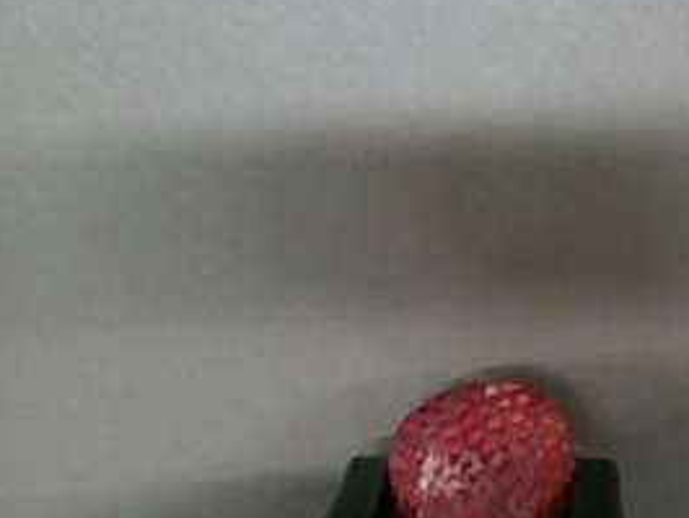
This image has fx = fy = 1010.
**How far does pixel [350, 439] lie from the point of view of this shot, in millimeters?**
175 mm.

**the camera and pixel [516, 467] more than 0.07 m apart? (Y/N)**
Y

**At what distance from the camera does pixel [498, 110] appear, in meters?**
0.158 m.

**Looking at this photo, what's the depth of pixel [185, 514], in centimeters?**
Its depth is about 18.2 cm.

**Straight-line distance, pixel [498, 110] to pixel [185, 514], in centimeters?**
I get 8.6 cm.

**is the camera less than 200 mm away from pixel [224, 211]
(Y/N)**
Y

